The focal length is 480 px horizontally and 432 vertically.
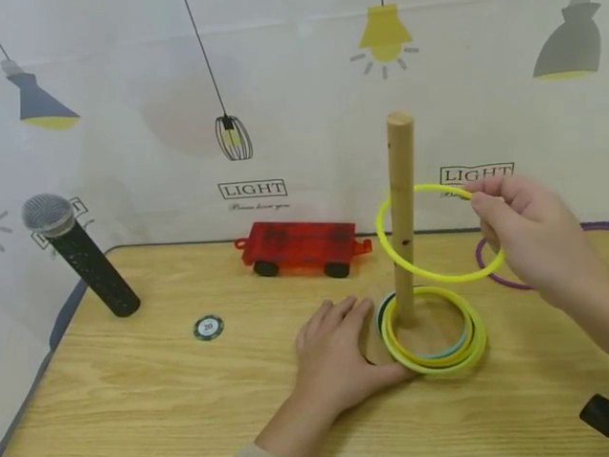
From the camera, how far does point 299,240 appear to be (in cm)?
68.3

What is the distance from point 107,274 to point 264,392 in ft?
0.84

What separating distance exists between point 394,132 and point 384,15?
19.5 centimetres

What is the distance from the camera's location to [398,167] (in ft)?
1.20

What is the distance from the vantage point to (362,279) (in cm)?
64.5

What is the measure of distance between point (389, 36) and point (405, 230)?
0.22 metres

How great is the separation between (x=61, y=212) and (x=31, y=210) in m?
0.03

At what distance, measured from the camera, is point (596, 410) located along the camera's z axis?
1.202 ft

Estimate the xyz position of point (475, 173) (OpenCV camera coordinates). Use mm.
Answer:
(218, -77, 604)

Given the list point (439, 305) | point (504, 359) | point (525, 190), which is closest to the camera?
point (525, 190)

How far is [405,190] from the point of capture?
38.7 cm

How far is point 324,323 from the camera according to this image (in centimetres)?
57.0

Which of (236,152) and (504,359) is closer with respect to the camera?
(504,359)

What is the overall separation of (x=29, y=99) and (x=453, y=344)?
57.9 cm

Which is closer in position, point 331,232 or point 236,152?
point 236,152

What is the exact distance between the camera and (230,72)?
1.727ft

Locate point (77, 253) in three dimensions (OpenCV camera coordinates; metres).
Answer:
(-0.264, 0.032, 0.569)

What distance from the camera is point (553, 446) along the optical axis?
46.6 centimetres

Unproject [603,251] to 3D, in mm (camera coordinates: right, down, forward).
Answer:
(383, 32, 606)

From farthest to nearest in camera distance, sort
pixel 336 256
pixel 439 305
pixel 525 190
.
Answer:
pixel 336 256 > pixel 439 305 > pixel 525 190

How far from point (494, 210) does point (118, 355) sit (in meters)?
0.50

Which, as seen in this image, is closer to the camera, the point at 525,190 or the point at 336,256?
the point at 525,190

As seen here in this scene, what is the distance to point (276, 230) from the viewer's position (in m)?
0.69
